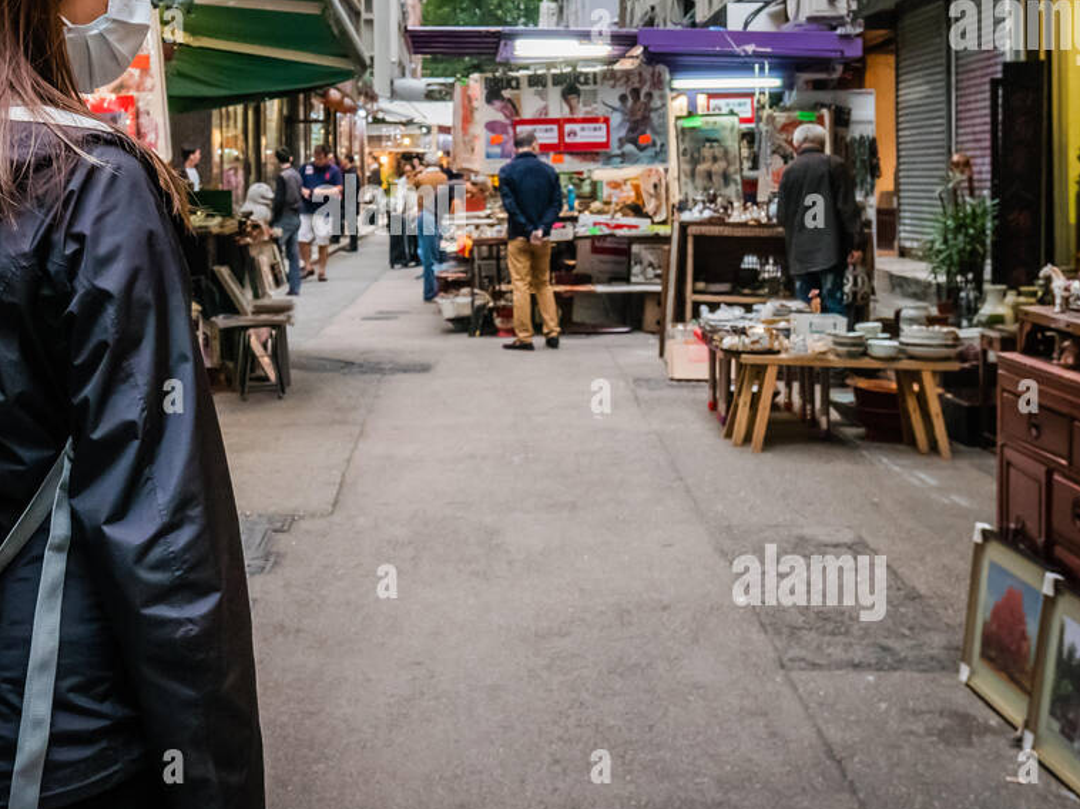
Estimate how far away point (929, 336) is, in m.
8.062
